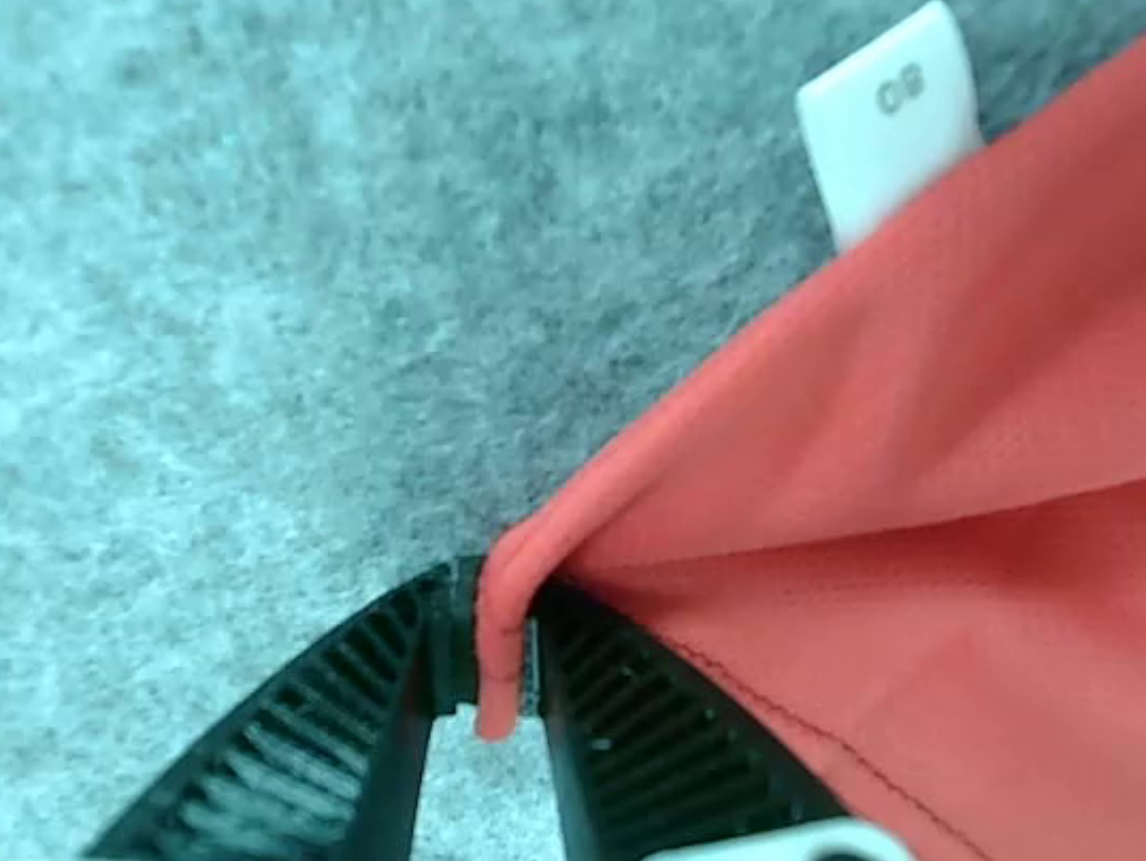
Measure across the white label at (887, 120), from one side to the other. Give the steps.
Physical span ≈ 1.4 cm
Edge pixels: (846, 58), (929, 183)
Span in pixels = √((929 - 846)² + (183 - 58)²) = 150 px
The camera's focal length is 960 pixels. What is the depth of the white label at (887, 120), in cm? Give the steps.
Distance from the camera = focal length · physical span / span in pixels = 960 · 1.4 / 150 = 9.0 cm
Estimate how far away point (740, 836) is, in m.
0.079
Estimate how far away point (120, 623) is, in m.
0.120
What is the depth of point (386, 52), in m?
0.090
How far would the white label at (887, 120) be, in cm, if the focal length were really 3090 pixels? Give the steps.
Distance from the camera = focal length · physical span / span in pixels = 3090 · 1.4 / 150 = 28.8 cm
